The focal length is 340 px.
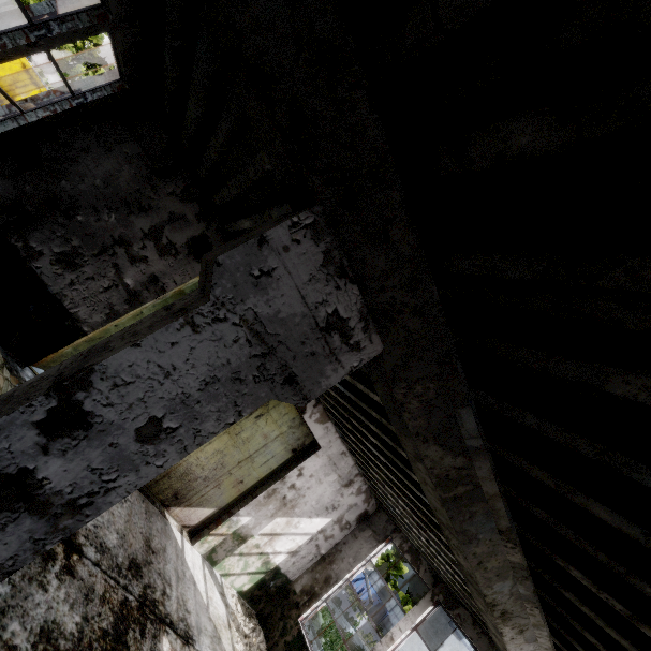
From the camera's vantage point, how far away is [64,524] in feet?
4.53

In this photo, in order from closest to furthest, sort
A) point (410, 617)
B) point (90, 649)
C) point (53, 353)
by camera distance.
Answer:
1. point (90, 649)
2. point (53, 353)
3. point (410, 617)

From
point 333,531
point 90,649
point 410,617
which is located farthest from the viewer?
point 333,531

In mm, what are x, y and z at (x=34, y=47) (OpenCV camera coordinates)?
(-3286, -3144, 3895)

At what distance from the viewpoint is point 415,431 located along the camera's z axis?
227 cm

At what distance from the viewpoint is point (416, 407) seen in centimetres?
219

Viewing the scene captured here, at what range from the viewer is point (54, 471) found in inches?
52.2

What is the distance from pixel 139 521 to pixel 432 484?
22.6 ft

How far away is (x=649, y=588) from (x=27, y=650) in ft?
17.8

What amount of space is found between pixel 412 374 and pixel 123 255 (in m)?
6.51

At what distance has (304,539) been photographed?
9.83 metres

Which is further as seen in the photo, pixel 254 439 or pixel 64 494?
pixel 254 439

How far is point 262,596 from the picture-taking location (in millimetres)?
9614

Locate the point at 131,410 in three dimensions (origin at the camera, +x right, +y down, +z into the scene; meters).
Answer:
(-0.79, 0.34, 1.40)

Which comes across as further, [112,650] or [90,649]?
[112,650]

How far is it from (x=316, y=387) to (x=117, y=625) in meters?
5.65

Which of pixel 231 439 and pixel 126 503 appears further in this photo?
pixel 231 439

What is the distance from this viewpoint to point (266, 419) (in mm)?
8889

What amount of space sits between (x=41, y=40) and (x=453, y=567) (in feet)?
33.1

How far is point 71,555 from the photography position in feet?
15.6

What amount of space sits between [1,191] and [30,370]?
3.19 metres

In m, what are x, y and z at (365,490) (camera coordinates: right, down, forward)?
(1.20, 5.01, 10.42)

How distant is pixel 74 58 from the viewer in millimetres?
30251
